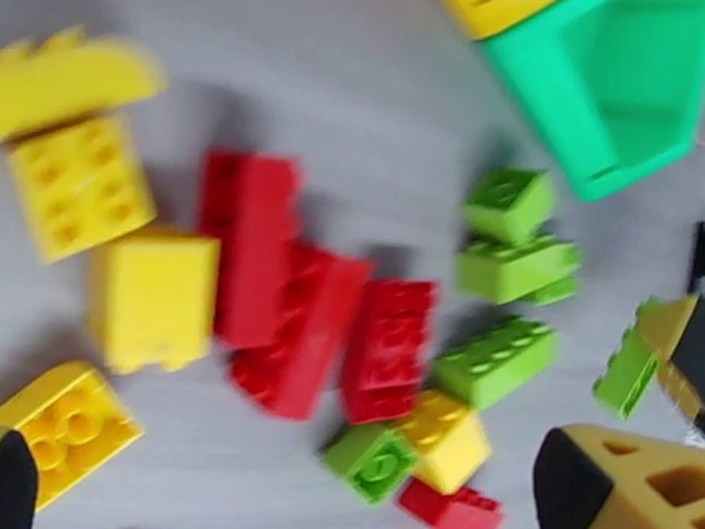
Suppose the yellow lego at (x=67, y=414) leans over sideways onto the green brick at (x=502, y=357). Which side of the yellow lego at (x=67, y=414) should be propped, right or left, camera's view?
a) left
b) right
b
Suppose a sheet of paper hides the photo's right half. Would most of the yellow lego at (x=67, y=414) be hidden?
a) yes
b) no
b
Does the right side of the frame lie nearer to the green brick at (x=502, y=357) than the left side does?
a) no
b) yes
b
